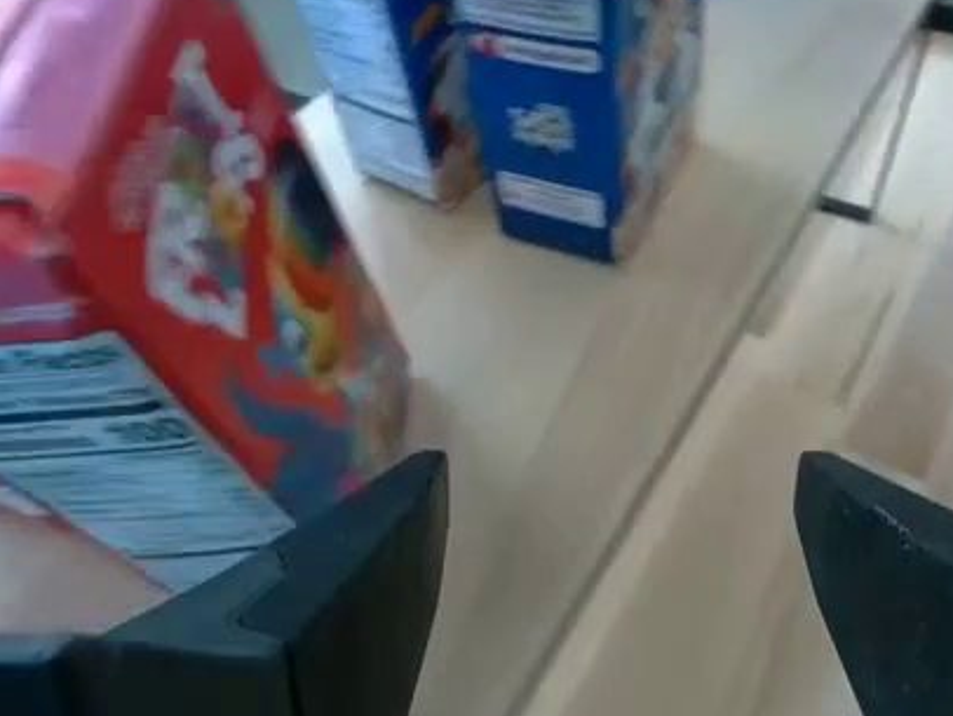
How much must you move, and which ways, to put your fingers on the red box at column 92, row 289? Roughly is fine. Don't use digits. left by six centimetres, then up by three centimetres, then back by one centimetre
